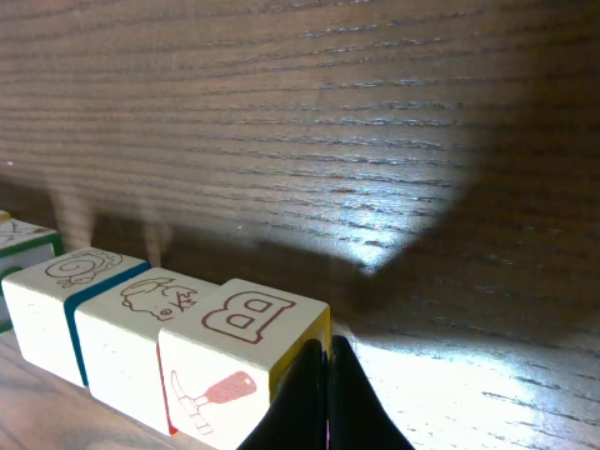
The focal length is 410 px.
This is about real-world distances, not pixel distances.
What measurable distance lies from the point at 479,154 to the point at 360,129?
2.4 cm

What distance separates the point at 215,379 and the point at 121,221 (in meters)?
0.071

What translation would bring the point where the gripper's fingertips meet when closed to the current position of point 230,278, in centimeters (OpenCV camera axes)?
(-2.4, -1.9, 2.2)

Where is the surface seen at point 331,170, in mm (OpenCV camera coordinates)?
(7, -12, 91)

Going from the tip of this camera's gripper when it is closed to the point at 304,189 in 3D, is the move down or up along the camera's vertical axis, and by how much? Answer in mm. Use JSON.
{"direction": "up", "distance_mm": 43}

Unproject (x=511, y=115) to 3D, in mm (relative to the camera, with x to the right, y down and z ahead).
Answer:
(38, -20, 70)

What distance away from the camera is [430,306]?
0.089 meters

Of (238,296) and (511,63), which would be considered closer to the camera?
(511,63)

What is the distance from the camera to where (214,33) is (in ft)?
0.313

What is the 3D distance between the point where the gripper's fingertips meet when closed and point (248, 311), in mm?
22

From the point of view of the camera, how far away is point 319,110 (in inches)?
3.48

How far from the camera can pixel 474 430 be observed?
9.4 centimetres

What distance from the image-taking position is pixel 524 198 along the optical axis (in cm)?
7.3

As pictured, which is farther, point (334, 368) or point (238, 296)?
point (238, 296)

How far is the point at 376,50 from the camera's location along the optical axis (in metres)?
0.078

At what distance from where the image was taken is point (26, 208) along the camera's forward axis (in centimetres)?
16.0

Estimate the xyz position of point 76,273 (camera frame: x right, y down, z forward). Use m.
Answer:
(-0.066, 0.014, 0.123)

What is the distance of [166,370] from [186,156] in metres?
0.055

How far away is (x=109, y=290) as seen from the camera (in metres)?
0.115

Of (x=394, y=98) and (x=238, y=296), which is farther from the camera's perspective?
(x=238, y=296)

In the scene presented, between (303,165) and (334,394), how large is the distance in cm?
5.0

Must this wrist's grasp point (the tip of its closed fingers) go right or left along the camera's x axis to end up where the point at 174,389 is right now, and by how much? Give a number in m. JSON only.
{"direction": "left", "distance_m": 0.033}

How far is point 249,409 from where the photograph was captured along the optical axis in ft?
0.272

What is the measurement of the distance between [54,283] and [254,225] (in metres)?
0.061
